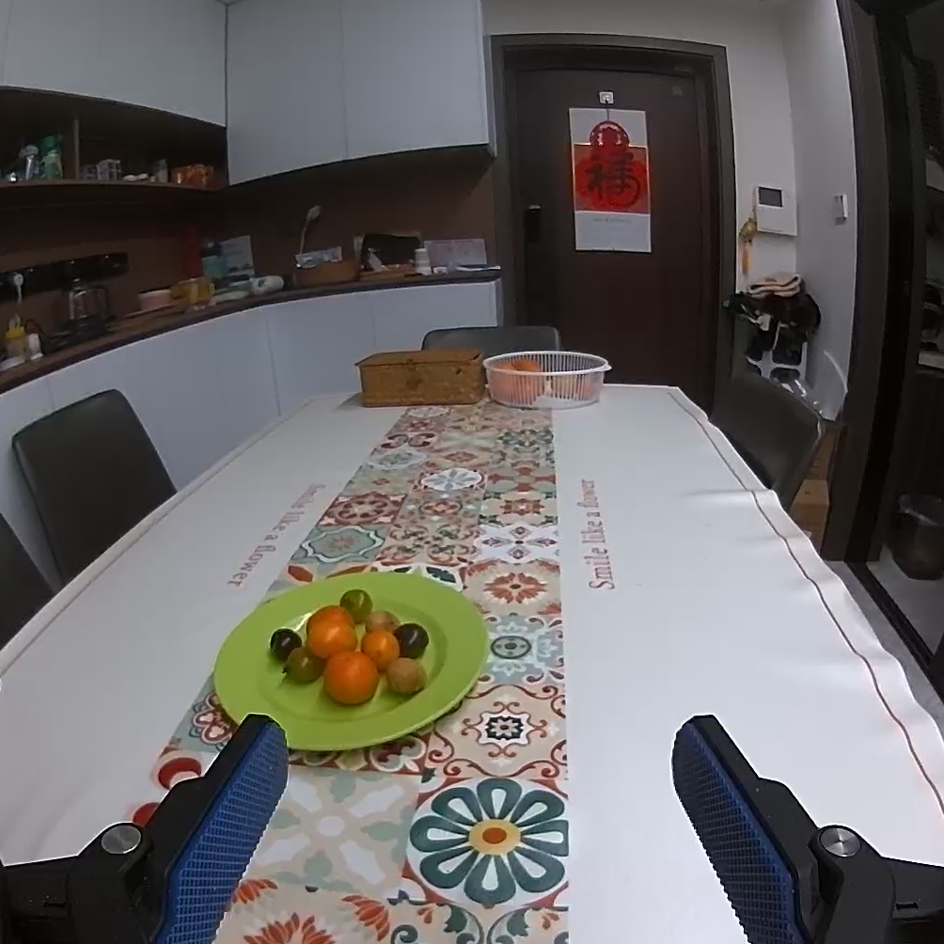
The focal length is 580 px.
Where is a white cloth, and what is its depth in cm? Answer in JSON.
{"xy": [708, 627], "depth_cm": 47.2}
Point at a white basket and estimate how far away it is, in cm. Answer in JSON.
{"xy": [545, 378], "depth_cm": 106.5}
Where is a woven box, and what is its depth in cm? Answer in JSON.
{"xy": [418, 375], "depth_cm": 114.8}
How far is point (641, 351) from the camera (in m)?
2.402
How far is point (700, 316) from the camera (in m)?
2.288
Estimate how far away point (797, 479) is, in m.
0.677
